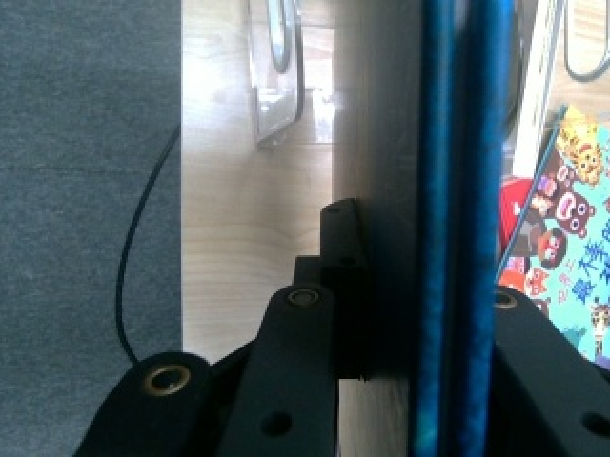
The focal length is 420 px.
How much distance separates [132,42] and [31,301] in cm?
59.1

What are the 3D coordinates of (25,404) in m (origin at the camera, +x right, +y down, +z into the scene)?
(-0.597, 0.379, 0.925)

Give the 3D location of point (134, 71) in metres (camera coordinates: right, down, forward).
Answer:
(-0.366, -0.339, 0.915)

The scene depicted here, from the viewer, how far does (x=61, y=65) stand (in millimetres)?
884

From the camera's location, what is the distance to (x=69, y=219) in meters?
0.911

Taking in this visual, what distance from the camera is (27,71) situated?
0.871 m

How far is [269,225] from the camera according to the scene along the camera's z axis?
14.24 inches

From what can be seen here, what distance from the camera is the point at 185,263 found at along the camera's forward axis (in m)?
0.348

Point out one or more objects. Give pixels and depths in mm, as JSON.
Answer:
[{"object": "dark blue strip", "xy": [458, 208], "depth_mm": 49}]

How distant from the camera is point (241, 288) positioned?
14.21 inches

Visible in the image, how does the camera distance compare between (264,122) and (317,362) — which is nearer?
(317,362)

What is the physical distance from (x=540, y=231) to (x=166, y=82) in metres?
0.821

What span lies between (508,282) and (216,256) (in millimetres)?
286

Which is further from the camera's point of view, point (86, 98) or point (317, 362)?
point (86, 98)

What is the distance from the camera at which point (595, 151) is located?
0.420 meters

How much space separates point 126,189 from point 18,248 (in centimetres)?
24.3

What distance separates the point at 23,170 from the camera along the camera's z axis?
883 mm

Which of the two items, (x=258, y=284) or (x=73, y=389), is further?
(x=73, y=389)
